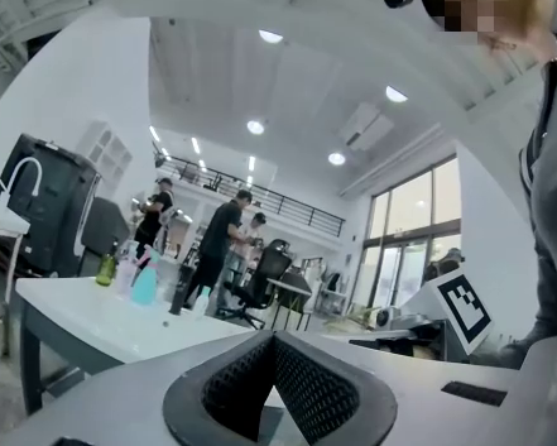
Quick one: depth of the table @ 100,312 in metres? ~0.3 m.
From where this photo was taken, how far away is the spray bottle @ 147,286 in metres? ~0.5 m.
Which is more close to camera, the surface at 255,147 or the surface at 171,211? The surface at 171,211.
